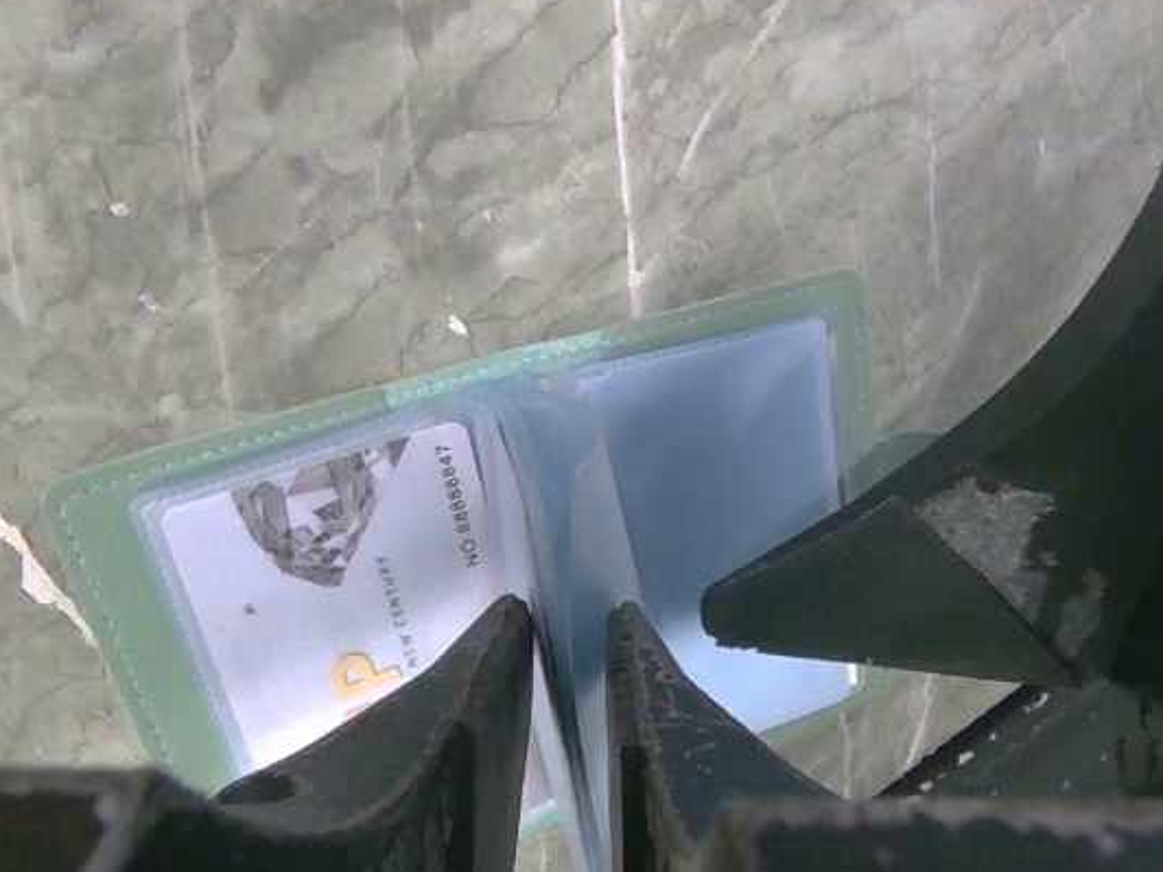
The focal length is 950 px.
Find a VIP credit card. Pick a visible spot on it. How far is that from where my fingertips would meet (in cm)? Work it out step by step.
Where the fingertips would meet: at (568, 615), depth ≈ 14.9 cm
VIP credit card: at (335, 554), depth ≈ 17.8 cm
Ahead = object depth - fingertip depth = 17.8 - 14.9 = 2.9 cm
Right of the fingertips ≈ -4.5 cm
Down from the fingertips ≈ -0.8 cm
Distance = √(ahead² + right² + down²) = √(2.9² + (-4.5)² + (-0.8)²) = 5.4 cm
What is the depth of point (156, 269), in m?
0.155
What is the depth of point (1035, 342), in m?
0.236
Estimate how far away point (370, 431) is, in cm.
17.5
